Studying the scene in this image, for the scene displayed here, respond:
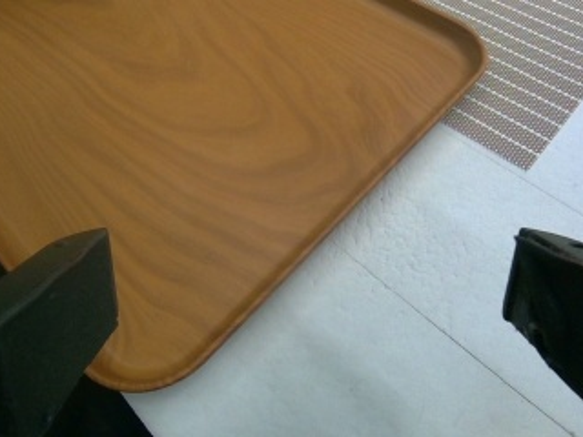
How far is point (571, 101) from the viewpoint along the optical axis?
228mm

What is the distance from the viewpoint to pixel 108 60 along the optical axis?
23.6 cm

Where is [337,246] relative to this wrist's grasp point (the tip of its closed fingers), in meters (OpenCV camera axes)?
(0.018, 0.007, 0.072)

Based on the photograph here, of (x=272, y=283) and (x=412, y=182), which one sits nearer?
(x=272, y=283)

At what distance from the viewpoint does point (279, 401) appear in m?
0.15

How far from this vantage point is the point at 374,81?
0.23 metres

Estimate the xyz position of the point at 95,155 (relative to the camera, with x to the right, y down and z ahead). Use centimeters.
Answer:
(-10.3, -3.3, 20.4)

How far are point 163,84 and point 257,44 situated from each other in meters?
0.06

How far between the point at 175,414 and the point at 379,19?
24.7 cm

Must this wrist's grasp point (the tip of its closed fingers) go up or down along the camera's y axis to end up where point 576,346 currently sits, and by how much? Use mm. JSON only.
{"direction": "down", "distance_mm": 18}

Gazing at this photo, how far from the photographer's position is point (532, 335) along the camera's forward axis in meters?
0.09

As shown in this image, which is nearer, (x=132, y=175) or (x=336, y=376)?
(x=336, y=376)

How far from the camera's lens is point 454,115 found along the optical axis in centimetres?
22.1

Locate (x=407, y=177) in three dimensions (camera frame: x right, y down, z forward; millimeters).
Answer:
(58, -21, 202)

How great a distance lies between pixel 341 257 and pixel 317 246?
0.039ft

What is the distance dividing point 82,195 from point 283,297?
112 millimetres

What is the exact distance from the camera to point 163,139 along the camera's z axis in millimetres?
208

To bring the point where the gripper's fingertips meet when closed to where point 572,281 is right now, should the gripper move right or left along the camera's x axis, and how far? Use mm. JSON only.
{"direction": "right", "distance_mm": 50}

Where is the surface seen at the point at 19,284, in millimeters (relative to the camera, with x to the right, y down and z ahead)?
(-45, 11, 63)

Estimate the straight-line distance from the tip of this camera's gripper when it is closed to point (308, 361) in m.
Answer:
0.07

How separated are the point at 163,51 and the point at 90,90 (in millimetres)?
50

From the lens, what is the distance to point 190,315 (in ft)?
0.55

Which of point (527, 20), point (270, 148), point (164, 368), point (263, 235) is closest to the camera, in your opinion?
point (164, 368)

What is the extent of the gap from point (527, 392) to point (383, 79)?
16.9 centimetres

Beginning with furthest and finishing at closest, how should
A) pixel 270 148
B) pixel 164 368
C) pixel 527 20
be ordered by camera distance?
pixel 527 20, pixel 270 148, pixel 164 368

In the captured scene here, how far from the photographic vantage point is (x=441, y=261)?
0.18 m

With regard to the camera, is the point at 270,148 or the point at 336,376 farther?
the point at 270,148
